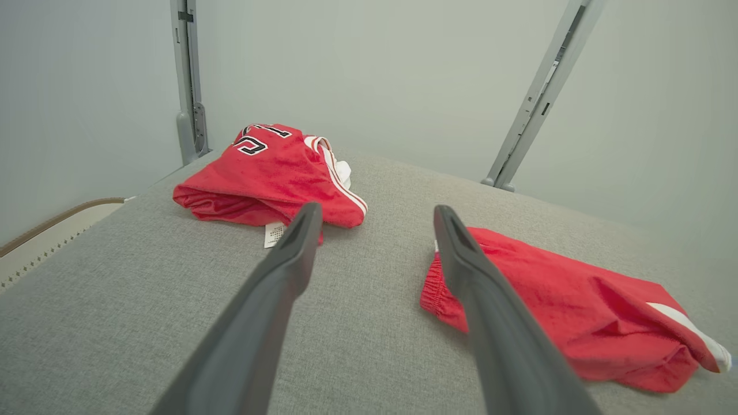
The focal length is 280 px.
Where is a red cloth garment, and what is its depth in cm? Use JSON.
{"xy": [273, 173], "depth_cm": 28.3}
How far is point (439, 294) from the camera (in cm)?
24.3
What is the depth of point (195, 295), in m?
0.232
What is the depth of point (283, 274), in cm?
7.4
